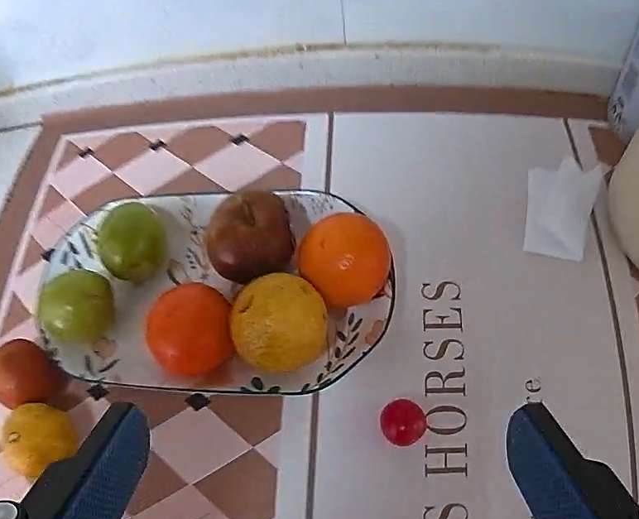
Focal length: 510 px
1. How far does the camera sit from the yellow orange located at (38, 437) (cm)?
29.0cm
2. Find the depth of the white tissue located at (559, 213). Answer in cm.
36.8cm
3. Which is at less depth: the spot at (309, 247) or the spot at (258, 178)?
the spot at (309, 247)
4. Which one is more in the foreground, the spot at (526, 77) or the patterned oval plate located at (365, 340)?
the patterned oval plate located at (365, 340)
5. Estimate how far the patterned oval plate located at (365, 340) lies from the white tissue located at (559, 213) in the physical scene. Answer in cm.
18.5cm
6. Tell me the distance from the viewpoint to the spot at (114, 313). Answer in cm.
35.4cm
